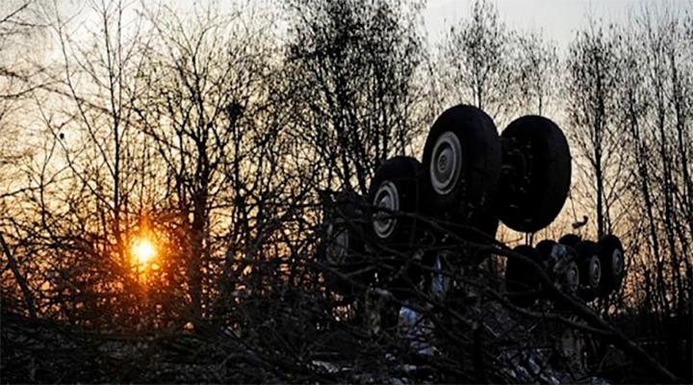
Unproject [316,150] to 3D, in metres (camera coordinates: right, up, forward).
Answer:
(-0.49, 0.67, 15.61)

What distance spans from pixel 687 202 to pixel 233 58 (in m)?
9.46

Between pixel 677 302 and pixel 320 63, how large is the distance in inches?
478

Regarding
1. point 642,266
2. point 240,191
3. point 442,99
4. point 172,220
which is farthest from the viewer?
point 442,99

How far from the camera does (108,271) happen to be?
4.27 m

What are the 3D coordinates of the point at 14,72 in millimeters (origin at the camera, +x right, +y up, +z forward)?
(-4039, 1460, 11875)

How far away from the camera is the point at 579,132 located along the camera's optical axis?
23750 mm

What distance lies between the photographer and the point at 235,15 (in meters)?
18.5

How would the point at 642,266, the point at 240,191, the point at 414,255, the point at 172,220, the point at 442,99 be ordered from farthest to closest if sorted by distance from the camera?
the point at 442,99, the point at 642,266, the point at 240,191, the point at 172,220, the point at 414,255

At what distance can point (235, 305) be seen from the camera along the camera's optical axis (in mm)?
3945

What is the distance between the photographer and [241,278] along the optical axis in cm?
398

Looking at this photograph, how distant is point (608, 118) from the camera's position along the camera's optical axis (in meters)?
23.4

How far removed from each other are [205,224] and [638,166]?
19.4m

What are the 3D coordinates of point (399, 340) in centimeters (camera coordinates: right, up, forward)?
(20, -56, 371)

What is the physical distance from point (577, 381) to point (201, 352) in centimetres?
174

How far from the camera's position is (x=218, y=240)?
426 cm

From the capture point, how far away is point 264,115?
1720 centimetres

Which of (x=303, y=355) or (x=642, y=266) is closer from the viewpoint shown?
(x=303, y=355)

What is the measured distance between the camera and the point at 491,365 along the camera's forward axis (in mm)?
4023

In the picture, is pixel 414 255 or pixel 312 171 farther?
pixel 312 171

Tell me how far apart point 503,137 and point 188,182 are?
106 inches

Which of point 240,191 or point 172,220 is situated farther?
point 240,191

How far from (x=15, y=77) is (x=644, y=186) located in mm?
14441
